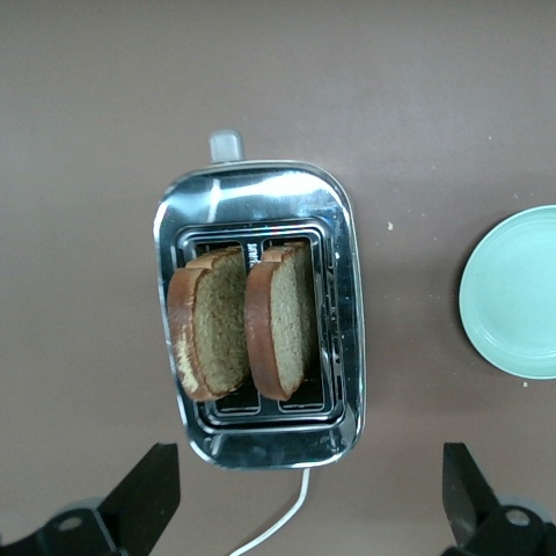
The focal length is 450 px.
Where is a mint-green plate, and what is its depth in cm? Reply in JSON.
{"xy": [549, 283], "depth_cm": 51.2}
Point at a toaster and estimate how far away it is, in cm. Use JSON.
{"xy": [256, 205], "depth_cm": 33.0}
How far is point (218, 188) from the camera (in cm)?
32.9
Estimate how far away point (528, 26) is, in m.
0.467
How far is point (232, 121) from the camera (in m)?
0.493
